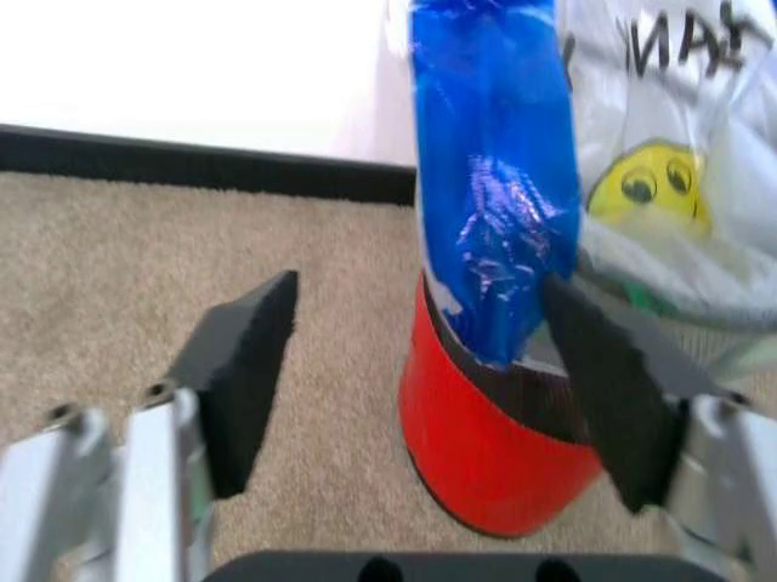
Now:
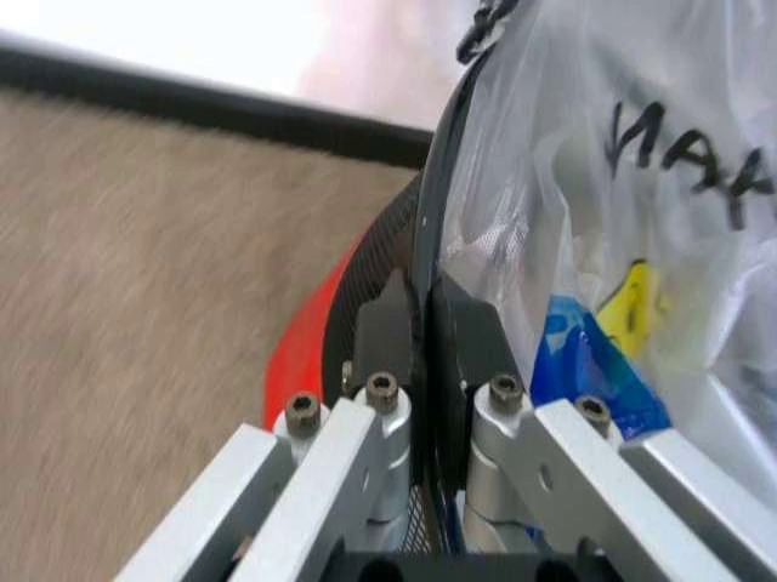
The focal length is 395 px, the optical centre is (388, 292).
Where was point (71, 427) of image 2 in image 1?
[151, 372]
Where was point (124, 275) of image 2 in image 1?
[196, 277]
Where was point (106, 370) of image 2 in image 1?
[179, 335]
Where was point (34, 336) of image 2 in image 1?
[130, 314]
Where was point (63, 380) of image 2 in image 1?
[148, 341]
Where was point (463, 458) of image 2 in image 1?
on the gripper
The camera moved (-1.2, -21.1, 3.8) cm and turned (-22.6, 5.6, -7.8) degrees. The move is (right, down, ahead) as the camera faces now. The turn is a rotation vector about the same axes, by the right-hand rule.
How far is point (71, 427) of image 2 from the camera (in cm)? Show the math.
Match in image 1: (151, 372)
Lens distortion: small, but non-square pixels can throw off triangulation
Depth ≈ 32.3 cm
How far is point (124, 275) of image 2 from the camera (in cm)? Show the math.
Match in image 1: (196, 277)
Lens distortion: small
With the camera's turn undone = (196, 277) rotated by (22.6, -5.6, 7.8) degrees = (135, 68)
Shift in y = 68 - 275 = -207 px
Pixels from centre = 68 - 292 = -224 px
Depth = (focal length * move down - pixels from centre * move ahead) / shift = (395 * (-21.1) - (-224) * 3.8) / (-207) = (-8334.5 - (-851.2)) / (-207) = -7483.3 / (-207) = 36.2 cm
